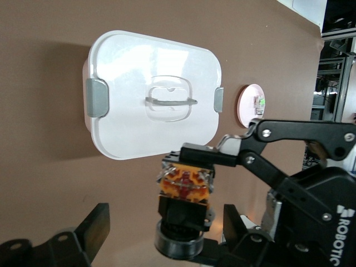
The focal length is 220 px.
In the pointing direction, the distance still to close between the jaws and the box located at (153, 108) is 29.0 centimetres.
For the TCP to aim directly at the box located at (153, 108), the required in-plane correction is 4.5 centimetres left and 9.3 centimetres up.
